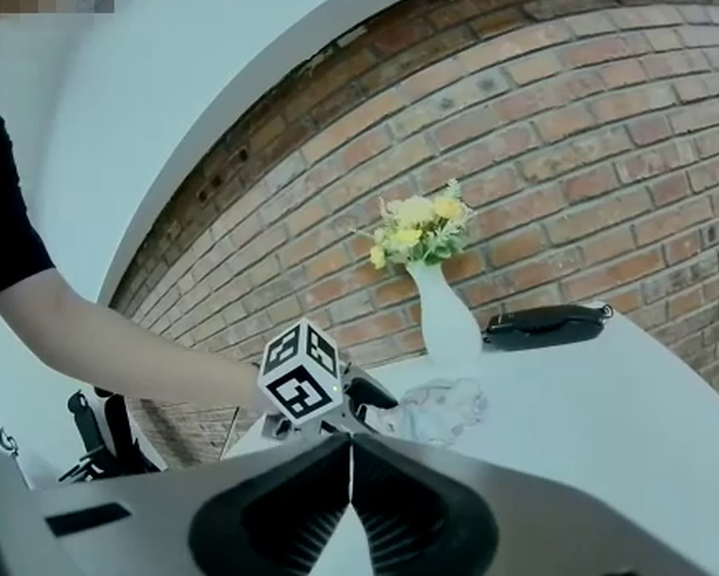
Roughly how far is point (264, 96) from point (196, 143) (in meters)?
0.190

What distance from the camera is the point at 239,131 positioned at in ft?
1.768

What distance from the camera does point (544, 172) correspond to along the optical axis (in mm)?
361

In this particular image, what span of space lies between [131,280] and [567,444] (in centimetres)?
146.4

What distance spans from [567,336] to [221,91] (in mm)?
738

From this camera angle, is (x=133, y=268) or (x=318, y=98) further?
(x=133, y=268)

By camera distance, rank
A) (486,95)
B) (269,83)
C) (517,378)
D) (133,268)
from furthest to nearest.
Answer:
(133,268), (269,83), (486,95), (517,378)

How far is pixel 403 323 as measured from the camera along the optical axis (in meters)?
0.527

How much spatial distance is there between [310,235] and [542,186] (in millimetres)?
469

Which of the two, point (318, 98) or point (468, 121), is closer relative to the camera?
point (468, 121)

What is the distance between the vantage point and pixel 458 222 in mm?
344

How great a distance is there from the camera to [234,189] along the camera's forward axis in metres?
0.589

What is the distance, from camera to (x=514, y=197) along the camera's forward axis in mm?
391

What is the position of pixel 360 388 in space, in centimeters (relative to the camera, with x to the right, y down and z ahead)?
(0.1, 13.6, 32.4)

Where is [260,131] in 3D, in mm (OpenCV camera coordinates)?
(-231, -373, 521)

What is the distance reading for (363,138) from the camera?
45.5 centimetres

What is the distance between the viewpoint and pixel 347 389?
30.2 cm

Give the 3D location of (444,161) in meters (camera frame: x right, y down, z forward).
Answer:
(0.154, -0.231, 0.418)

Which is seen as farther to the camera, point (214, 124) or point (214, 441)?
point (214, 441)

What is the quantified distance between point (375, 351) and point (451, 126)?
489 mm

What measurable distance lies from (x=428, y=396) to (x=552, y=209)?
0.384m

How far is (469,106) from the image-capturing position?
0.375 meters

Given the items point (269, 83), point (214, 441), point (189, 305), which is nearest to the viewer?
point (269, 83)
